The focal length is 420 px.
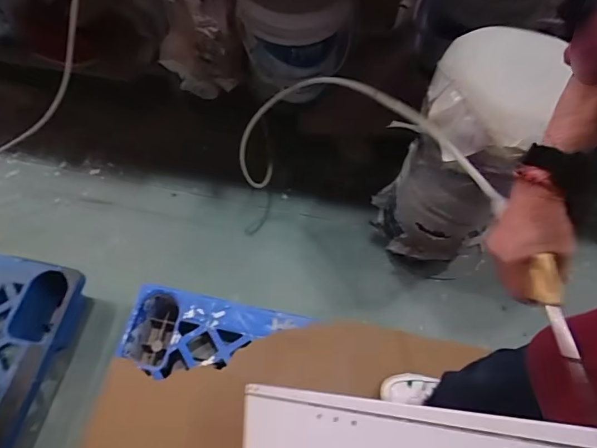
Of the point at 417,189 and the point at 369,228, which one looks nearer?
the point at 417,189

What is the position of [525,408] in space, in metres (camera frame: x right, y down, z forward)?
(0.322, 0.261, 0.593)

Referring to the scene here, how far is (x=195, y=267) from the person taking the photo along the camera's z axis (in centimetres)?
131.7

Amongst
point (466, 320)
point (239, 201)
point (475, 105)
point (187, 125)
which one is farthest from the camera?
point (187, 125)

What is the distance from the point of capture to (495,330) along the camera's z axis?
121.7cm

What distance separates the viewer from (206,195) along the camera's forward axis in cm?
140.6

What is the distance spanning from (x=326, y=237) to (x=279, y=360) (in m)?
0.44

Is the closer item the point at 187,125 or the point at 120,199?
the point at 120,199

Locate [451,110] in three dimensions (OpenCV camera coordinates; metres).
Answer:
(0.306, -0.227, 0.839)

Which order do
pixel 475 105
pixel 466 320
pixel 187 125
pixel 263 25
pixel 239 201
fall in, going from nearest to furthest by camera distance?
pixel 475 105 → pixel 263 25 → pixel 466 320 → pixel 239 201 → pixel 187 125

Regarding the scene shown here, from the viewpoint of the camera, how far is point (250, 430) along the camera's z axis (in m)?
0.67

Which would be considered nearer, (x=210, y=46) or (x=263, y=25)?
(x=263, y=25)

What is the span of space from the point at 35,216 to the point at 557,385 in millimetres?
1409

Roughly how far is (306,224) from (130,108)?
2.446 ft

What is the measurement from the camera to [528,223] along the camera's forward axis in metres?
0.40

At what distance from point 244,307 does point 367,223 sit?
514mm

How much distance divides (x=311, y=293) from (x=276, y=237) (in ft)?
0.69

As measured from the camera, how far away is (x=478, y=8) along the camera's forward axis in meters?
1.25

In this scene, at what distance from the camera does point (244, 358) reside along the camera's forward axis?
1.05 metres

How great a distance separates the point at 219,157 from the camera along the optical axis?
5.480ft

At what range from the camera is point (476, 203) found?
3.298 ft

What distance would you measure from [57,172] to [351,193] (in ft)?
3.36

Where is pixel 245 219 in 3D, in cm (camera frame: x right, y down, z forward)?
(-17.1, -1.3, 134.7)
